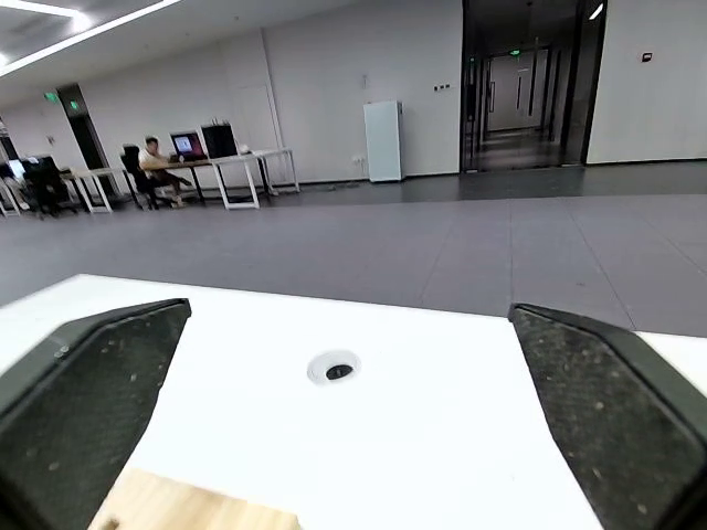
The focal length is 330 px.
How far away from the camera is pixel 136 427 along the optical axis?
7.3 centimetres

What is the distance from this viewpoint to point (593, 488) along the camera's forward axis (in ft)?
0.211

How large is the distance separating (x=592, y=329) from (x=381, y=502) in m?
0.205

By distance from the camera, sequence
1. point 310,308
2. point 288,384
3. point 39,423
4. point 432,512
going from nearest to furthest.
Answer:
point 39,423 < point 432,512 < point 288,384 < point 310,308

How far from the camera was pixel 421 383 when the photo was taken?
318 millimetres

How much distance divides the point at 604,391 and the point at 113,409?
94 mm

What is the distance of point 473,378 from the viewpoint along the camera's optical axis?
0.316 meters

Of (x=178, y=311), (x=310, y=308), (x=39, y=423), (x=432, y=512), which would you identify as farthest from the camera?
(x=310, y=308)

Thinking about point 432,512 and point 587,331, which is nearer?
point 587,331

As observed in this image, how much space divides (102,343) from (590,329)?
0.313 feet

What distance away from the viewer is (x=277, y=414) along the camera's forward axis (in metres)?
0.303

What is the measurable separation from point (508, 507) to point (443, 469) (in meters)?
0.044

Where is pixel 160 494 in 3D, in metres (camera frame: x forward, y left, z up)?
(0.226, 0.129, -0.141)

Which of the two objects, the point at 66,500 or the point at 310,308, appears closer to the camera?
the point at 66,500

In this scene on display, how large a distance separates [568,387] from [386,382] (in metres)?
0.264

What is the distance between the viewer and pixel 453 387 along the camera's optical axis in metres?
0.308

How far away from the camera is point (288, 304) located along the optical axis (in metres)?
0.498

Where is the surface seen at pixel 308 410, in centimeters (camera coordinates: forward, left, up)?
(30.3, 3.9, -11.3)

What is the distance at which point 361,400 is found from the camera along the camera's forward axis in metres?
0.307

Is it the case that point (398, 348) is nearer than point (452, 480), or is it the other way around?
point (452, 480)

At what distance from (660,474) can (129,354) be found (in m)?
0.098

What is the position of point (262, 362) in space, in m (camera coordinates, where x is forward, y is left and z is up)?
(0.375, 0.100, -0.087)

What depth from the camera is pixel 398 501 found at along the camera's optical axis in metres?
0.220
